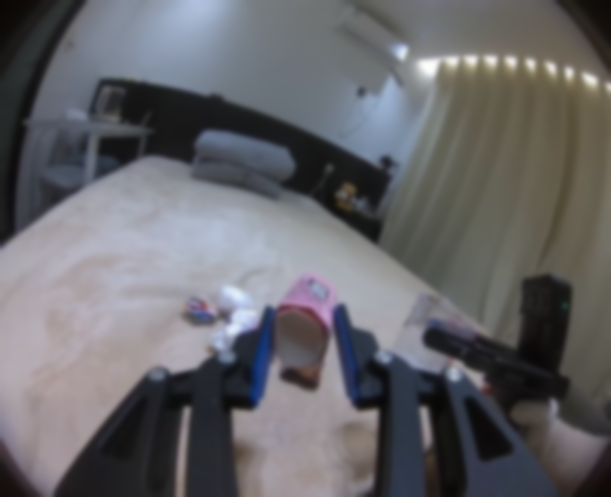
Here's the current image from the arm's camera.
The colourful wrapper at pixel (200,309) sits 31 cm from the camera.
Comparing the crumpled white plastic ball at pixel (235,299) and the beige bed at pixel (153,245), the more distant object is the beige bed.
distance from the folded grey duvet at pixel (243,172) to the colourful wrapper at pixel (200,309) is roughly 127 cm
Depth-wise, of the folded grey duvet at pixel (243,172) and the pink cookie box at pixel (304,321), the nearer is the pink cookie box.
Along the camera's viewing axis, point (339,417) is 26 cm out.
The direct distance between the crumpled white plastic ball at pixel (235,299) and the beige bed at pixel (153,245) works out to 25 cm.
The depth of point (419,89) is 209 cm.
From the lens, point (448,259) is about 148 cm away.
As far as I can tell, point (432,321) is 18 cm from the camera.
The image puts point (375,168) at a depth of 234 cm.
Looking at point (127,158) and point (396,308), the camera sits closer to point (396,308).
